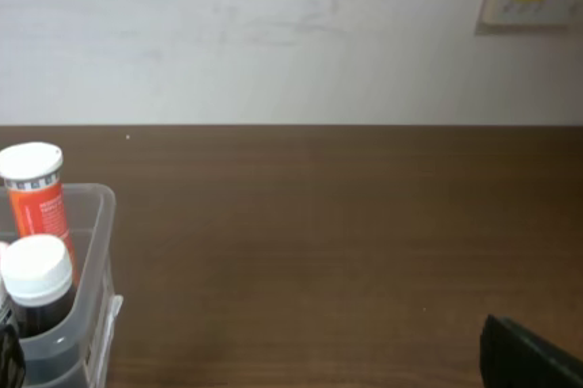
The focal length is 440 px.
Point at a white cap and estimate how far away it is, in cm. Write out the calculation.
Location: (37, 262)
Opposite edges: (26, 238), (47, 302)
Apparent span = √((47 - 26)² + (302 - 238)²) = 67 px
True span ≈ 3.3 cm
Depth = focal length · true span / apparent span = 440 · 3.3 / 67 = 21.7 cm
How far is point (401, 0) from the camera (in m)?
0.56
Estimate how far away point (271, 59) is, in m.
0.59
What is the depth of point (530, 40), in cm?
57.8
